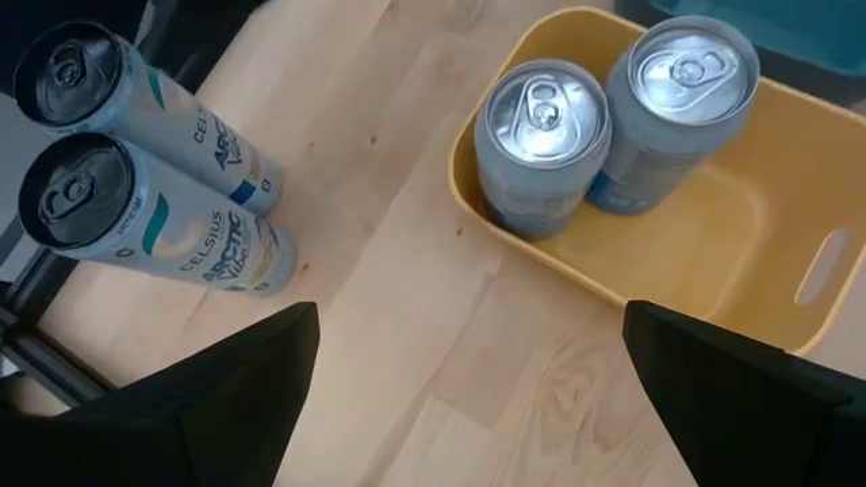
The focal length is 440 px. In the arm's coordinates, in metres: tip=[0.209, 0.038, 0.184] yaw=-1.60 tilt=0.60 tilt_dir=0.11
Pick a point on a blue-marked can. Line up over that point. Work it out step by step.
Blue-marked can: at (115, 210)
Going straight down, the gripper lands at: (482, 346)
Offset right in the image: about -0.151 m
Offset up in the image: about 0.053 m
Image right, in the arm's axes = (cos(yaw), sin(yaw)) = (cos(-1.60), sin(-1.60)) = (-0.029, -1.000)
Image up, in the arm's axes = (-sin(yaw), cos(yaw)) = (1.000, -0.029)
Move = offset right * image right + offset up * image up = -0.151 * (-0.029, -1.000) + 0.053 * (1.000, -0.029) = (0.057, 0.149) m
New position = tip + move = (0.209, 0.038) + (0.057, 0.149) = (0.266, 0.187) m
Distance to move = sqrt(0.057^2 + 0.149^2) = 0.160 m
Lined up to begin with (within 0.02 m)? 0.160 >= 0.02, so no
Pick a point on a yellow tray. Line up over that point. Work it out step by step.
Yellow tray: at (744, 254)
Going straight down, the gripper lands at: (482, 346)
Offset right in the image: about 0.176 m
Offset up in the image: about 0.058 m
Image right, in the arm's axes = (cos(yaw), sin(yaw)) = (cos(-1.60), sin(-1.60)) = (-0.029, -1.000)
Image up, in the arm's axes = (-sin(yaw), cos(yaw)) = (1.000, -0.029)
Move = offset right * image right + offset up * image up = 0.176 * (-0.029, -1.000) + 0.058 * (1.000, -0.029) = (0.053, -0.178) m
New position = tip + move = (0.209, 0.038) + (0.053, -0.178) = (0.262, -0.140) m
Distance to move = sqrt(0.053^2 + (-0.178)^2) = 0.186 m
Lined up to begin with (within 0.02 m)? 0.186 >= 0.02, so no
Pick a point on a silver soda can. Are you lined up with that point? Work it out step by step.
Silver soda can: at (543, 122)
Going straight down, the gripper lands at: (482, 346)
Offset right in the image: about 0.030 m
Offset up in the image: about 0.095 m
Image right, in the arm's axes = (cos(yaw), sin(yaw)) = (cos(-1.60), sin(-1.60)) = (-0.029, -1.000)
Image up, in the arm's axes = (-sin(yaw), cos(yaw)) = (1.000, -0.029)
Move = offset right * image right + offset up * image up = 0.030 * (-0.029, -1.000) + 0.095 * (1.000, -0.029) = (0.094, -0.033) m
New position = tip + move = (0.209, 0.038) + (0.094, -0.033) = (0.303, 0.005) m
Distance to move = sqrt(0.094^2 + (-0.033)^2) = 0.100 m
Lined up (within 0.02 m)? 0.100 >= 0.02, so no
